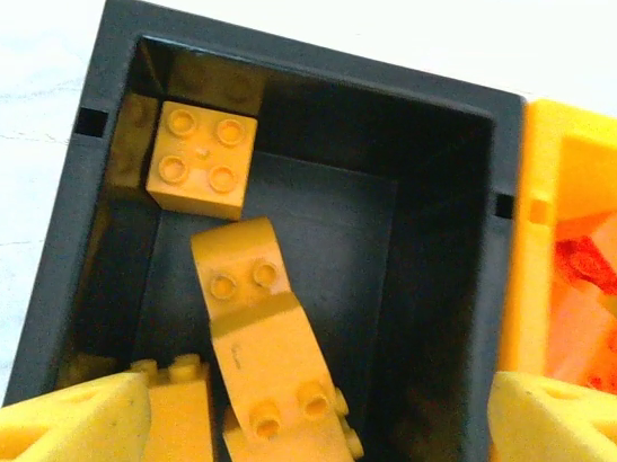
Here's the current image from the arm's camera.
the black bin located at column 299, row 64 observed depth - 4.7 inches.
